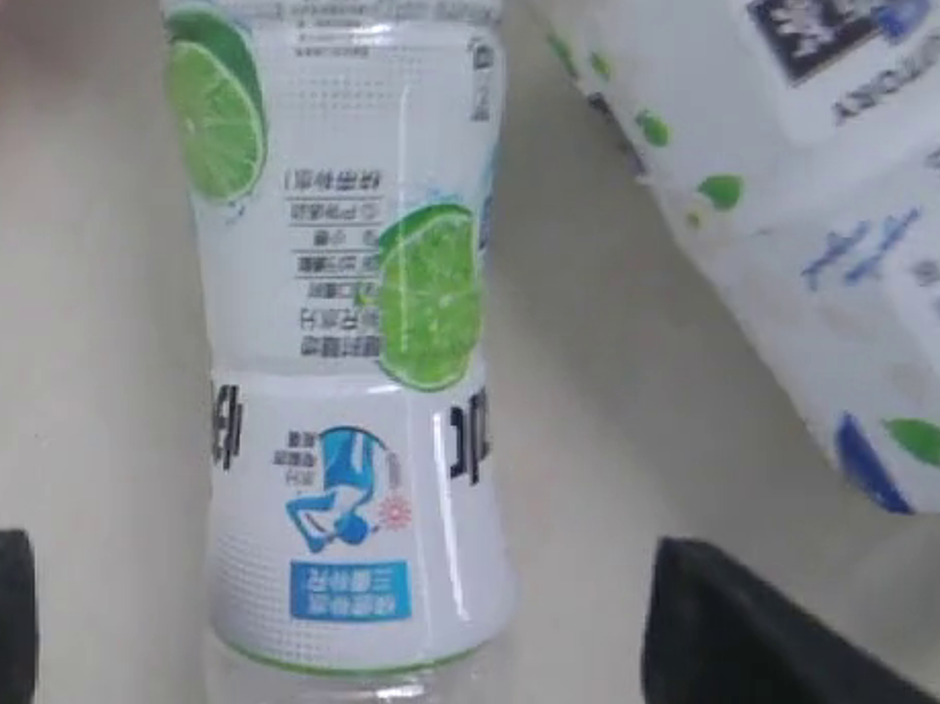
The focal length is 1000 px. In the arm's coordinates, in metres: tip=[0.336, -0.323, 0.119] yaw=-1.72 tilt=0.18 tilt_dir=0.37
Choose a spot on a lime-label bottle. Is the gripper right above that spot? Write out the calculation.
Lime-label bottle: at (347, 408)
Where the gripper would land: (384, 432)
Error right in the picture ≈ -0.007 m
Error up in the picture ≈ 0.005 m
Picture right, in the arm's axes = (cos(yaw), sin(yaw)) = (cos(-1.72), sin(-1.72)) = (-0.149, -0.989)
Picture up, in the arm's axes = (-sin(yaw), cos(yaw)) = (0.989, -0.149)
Move = error right · picture right + error up · picture up = -0.007 · (-0.149, -0.989) + 0.005 · (0.989, -0.149) = (0.006, 0.006) m
Target = tip + move = (0.336, -0.323) + (0.006, 0.006) = (0.342, -0.317) m
Distance to move = √(0.006² + 0.006²) = 0.008 m
Lined up (within 0.02 m)? 0.008 < 0.02, so yes
